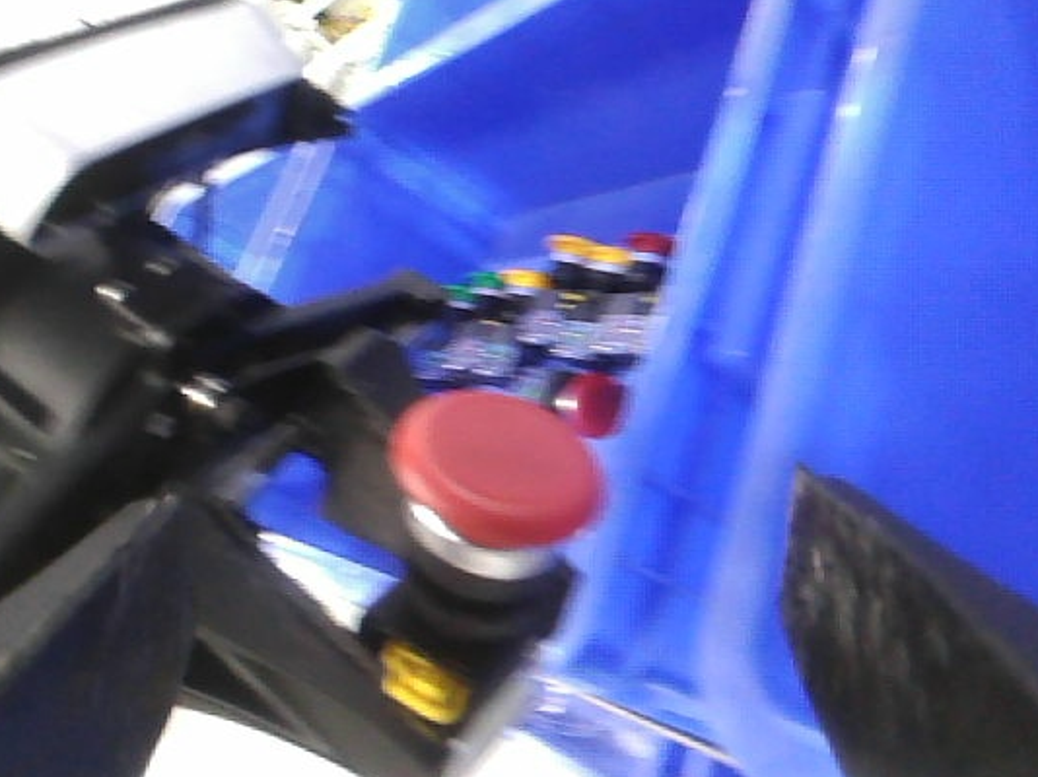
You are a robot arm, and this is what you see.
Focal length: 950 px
To grasp the red button at x=486, y=459, the gripper must open about 3.5 centimetres.
From the lens, the red button at x=486, y=459 is about 16.0 centimetres away.
